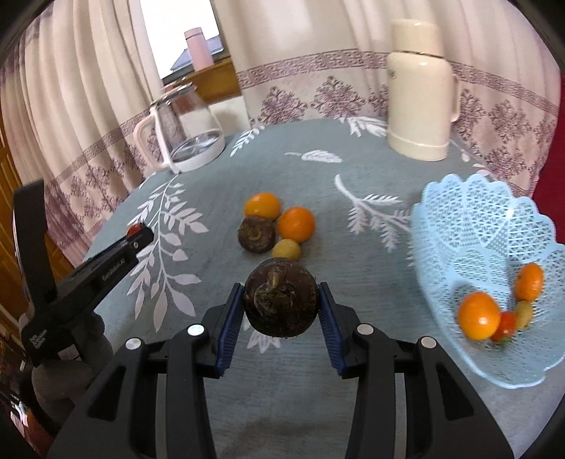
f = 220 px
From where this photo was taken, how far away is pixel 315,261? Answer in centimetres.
20.9 centimetres
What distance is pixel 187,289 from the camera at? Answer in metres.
0.219 metres
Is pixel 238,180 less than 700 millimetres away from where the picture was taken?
Yep
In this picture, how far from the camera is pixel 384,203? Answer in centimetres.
24.0 centimetres
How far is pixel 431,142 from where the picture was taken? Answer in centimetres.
27.4 centimetres
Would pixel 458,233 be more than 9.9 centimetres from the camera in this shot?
Yep
